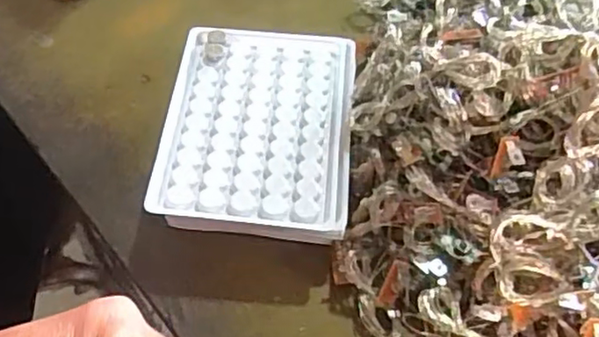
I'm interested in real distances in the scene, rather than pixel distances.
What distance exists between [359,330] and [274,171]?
0.291ft

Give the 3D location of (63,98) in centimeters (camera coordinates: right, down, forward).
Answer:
(-15.1, -4.5, 39.0)

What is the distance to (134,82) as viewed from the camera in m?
0.398

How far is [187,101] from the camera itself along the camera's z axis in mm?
346

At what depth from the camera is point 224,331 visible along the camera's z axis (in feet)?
1.022

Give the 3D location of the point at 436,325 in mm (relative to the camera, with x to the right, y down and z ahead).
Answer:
(60, 70, 292)

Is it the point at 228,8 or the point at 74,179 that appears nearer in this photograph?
the point at 74,179

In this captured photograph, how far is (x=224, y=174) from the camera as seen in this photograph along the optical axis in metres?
0.323

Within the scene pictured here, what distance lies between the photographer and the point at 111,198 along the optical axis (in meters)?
0.351

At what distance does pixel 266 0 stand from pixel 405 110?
0.543 ft

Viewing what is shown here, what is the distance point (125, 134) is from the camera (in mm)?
375

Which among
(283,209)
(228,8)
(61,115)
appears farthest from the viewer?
(228,8)

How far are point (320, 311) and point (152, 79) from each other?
0.186 metres

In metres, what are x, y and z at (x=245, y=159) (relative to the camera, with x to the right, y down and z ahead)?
(-0.029, -0.005, 0.328)

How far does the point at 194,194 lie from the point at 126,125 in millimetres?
91

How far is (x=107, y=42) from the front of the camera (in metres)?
0.422

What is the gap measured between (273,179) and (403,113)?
0.077m

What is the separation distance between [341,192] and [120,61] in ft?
0.604

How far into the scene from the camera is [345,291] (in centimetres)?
32.1

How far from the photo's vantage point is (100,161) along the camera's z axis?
36.4 centimetres

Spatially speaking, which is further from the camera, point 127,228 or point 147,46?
point 147,46

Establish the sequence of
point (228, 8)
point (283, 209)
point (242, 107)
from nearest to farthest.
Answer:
1. point (283, 209)
2. point (242, 107)
3. point (228, 8)

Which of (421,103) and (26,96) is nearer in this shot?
(421,103)
